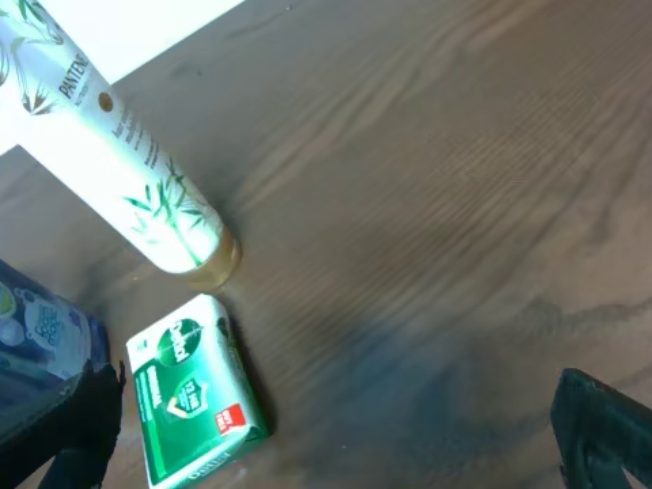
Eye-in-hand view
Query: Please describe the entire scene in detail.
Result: Several packaged items rest on a brown surface with a wood-grain pattern, including a Pantene container, a small packet and a partly visible dark blue item at the left edge. Two black gripper fingers enter the view from the lower left and lower right. Much of the surface on the right is empty, and a bright white area appears in the upper left corner.
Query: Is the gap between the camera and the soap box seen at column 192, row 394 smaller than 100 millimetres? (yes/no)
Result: no
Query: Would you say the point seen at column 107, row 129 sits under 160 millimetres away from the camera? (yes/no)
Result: no
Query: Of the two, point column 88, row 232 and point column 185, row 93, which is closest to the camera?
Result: point column 88, row 232
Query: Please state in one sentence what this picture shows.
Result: The picture shows toiletry products on a wood-grain surface, viewed from between the black fingers of a gripper.
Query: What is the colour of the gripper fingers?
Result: The gripper fingers are black.
